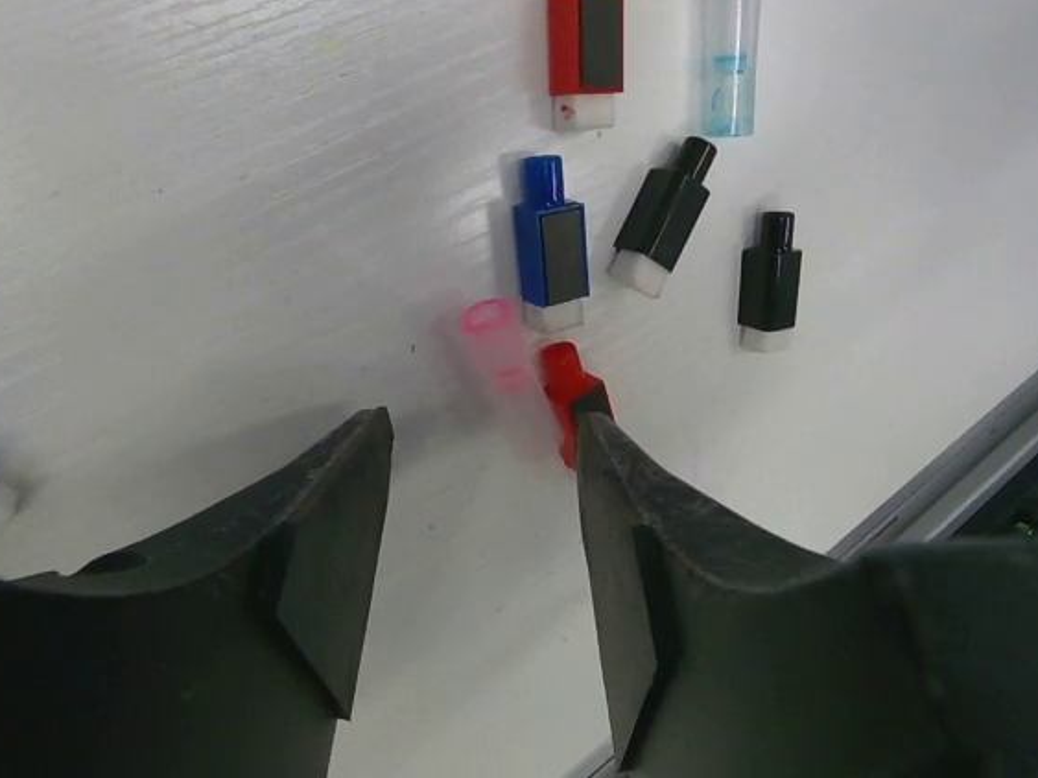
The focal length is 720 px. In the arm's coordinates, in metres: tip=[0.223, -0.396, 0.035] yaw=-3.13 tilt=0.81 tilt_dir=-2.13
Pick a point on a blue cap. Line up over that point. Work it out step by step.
Blue cap: at (544, 187)
Going straight down, the gripper lands at: (437, 395)
Offset right in the image ~ 0.024 m
Offset up in the image ~ 0.048 m
Image right, in the arm's axes = (cos(yaw), sin(yaw)) = (cos(-3.13), sin(-3.13)) = (-1.000, -0.012)
Image up, in the arm's axes = (-sin(yaw), cos(yaw)) = (0.012, -1.000)
Move = offset right * image right + offset up * image up = 0.024 * (-1.000, -0.012) + 0.048 * (0.012, -1.000) = (-0.023, -0.048) m
New position = tip + move = (0.223, -0.396) + (-0.023, -0.048) = (0.200, -0.444) m
Distance to move = sqrt((-0.023)**2 + (-0.048)**2) = 0.053 m
Lined up before moving (within 0.02 m)? 0.053 >= 0.02, so no
